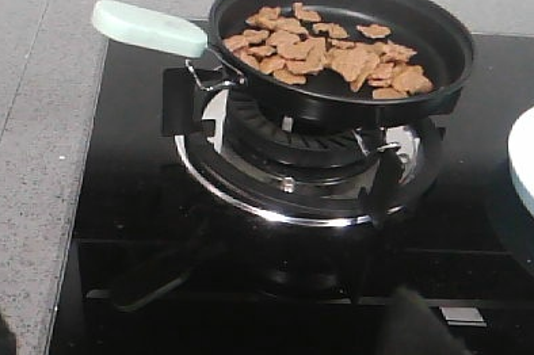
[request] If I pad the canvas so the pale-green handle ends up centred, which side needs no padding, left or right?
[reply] Right
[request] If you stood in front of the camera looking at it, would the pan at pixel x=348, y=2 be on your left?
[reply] Yes
